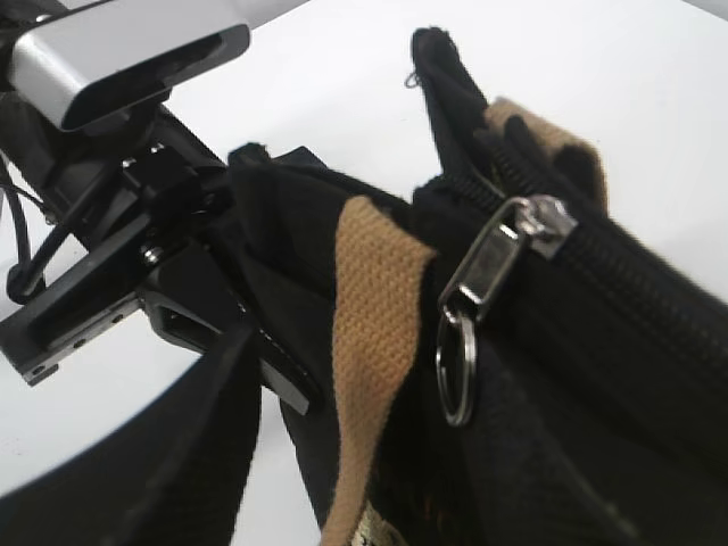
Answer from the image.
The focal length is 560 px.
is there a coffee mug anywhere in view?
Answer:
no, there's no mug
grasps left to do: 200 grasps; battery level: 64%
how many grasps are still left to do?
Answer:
there are 200 grasps left to do.
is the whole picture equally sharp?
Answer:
no, the bottom left is blurry
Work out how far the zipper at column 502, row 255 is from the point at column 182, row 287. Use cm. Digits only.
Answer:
15.6
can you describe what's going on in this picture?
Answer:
a black fabric bag or pouch with tan straps and a silver zipper pull fills much of the view, up close to the camera. black mechanical gripper parts reach in from the left, right up against the fabric. everything is set against a plain white background.
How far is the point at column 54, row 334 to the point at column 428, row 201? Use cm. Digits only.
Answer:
17.5
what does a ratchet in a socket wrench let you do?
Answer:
it lets you keep turning a fastener one way without taking the wrench off between strokes.
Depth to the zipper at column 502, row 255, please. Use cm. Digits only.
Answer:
10.6
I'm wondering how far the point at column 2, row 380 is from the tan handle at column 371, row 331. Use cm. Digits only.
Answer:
41.1
